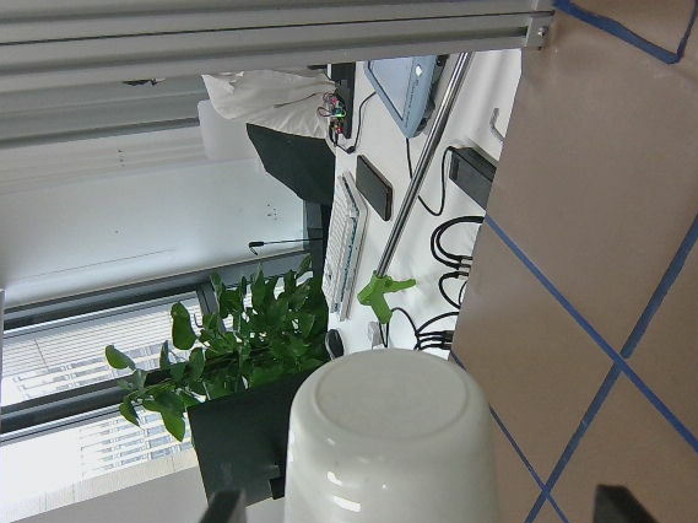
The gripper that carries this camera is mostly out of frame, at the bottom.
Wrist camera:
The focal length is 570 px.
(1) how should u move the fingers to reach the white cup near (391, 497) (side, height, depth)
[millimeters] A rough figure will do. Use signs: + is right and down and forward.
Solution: (-7, -10, -20)
